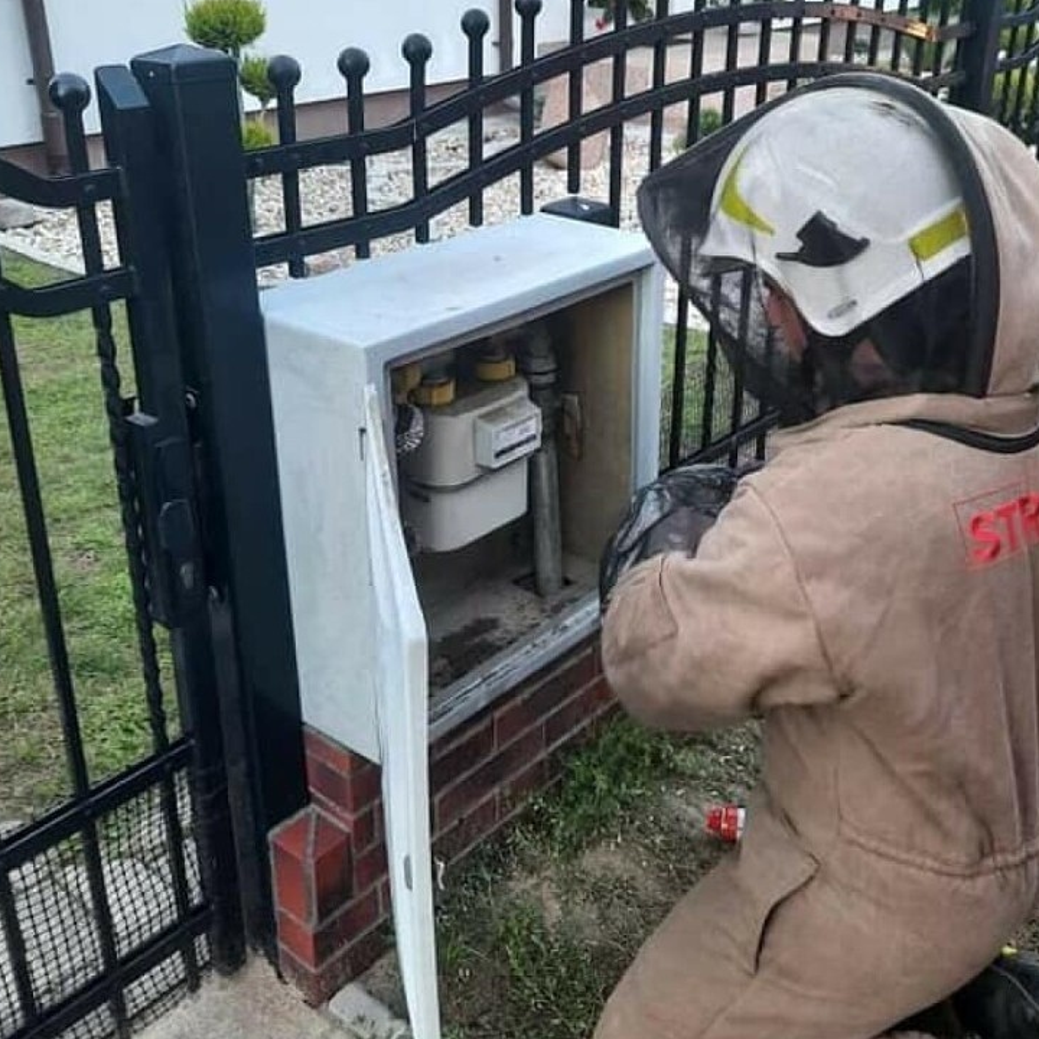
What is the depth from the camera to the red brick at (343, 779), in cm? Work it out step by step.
Edge pixels: (307, 731), (376, 807)
Real size across the view: about 16.8 cm
Size in the image = sqrt((376 - 307)^2 + (807 - 731)^2) = 103 px
Focal length: about 1240 px
Distance = focal length * real size / size in the image = 1240 * 16.8 / 103 = 202.3 cm
